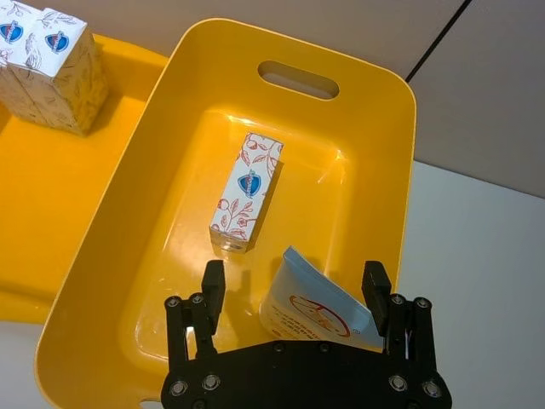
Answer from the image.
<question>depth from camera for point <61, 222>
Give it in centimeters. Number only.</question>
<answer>32.2</answer>
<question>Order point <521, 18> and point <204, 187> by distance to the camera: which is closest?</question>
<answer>point <521, 18></answer>
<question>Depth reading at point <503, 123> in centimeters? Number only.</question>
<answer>31.0</answer>
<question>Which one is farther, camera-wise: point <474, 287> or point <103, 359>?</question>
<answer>point <474, 287></answer>
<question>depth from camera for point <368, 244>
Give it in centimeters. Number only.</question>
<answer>29.1</answer>
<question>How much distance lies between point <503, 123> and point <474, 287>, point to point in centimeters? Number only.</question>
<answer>17.7</answer>
